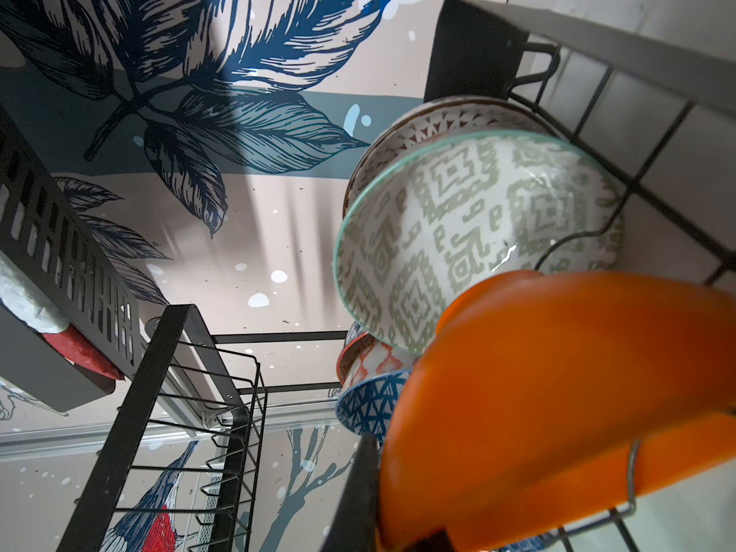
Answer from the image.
The surface at (337, 487) sits 656 millimetres from the camera.
For the surface at (52, 345) versus the surface at (351, 167), the deeper object is the surface at (351, 167).
In this photo, of the surface at (471, 258) and the surface at (714, 18), the one closer to the camera is the surface at (714, 18).
The surface at (169, 358) is at a depth of 218 millimetres.
The distance separating the surface at (169, 358) and the surface at (52, 345) is roughly 110 millimetres.
The straight-line distance between the surface at (351, 167) and the surface at (714, 18) is 284 millimetres.
Relative to the camera, the surface at (359, 273) sits at a depth of 150 millimetres.
Taking depth into account, the surface at (471, 258) and the surface at (359, 273) are 64 millimetres apart.
